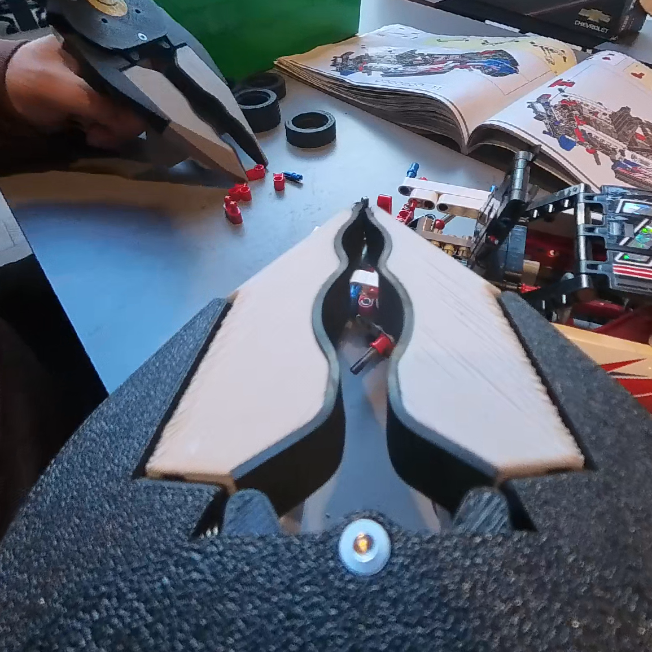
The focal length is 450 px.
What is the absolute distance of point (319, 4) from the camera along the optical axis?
456 mm

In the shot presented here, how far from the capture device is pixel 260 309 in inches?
3.74

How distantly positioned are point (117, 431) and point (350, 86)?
1.331 ft

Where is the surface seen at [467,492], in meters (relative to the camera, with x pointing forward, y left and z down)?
(0.070, -0.021, 0.024)

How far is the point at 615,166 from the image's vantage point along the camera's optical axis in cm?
29.5

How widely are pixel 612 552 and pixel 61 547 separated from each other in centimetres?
6.7

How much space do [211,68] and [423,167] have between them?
178 mm

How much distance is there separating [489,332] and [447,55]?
0.443m

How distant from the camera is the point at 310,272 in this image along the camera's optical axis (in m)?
0.104

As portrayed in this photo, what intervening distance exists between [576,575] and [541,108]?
1.159ft

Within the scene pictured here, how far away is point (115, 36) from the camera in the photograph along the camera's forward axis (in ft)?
0.914

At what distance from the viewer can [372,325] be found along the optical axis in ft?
0.736

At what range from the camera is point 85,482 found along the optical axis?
0.069 meters

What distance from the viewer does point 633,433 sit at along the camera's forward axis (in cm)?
6.8

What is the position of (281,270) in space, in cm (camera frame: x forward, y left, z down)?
(10.5, 1.0, -1.3)

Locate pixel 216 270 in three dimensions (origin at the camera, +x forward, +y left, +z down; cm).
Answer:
(27.9, 6.5, -3.5)

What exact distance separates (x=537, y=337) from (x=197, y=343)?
64 mm

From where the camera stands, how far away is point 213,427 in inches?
2.92
